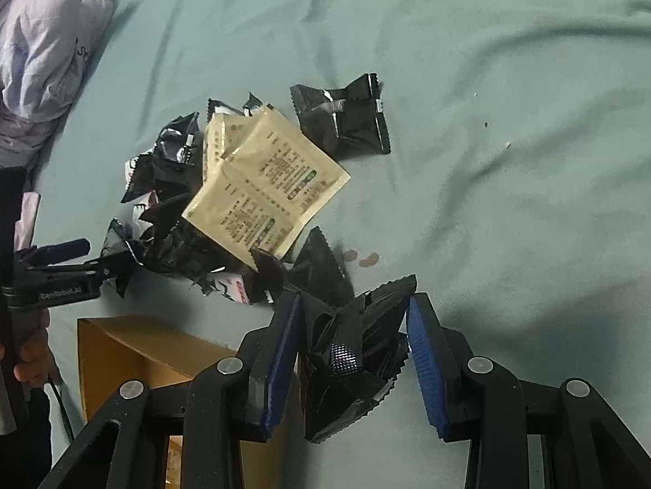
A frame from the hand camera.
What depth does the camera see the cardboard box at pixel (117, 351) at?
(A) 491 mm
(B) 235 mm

B

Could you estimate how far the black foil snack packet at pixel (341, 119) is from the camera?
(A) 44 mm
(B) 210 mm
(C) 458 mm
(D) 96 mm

B

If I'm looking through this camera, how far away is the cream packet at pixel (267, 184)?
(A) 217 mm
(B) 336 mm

A

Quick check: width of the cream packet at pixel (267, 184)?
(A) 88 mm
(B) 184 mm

A

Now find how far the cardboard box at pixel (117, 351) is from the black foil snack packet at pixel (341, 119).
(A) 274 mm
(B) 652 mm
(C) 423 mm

A

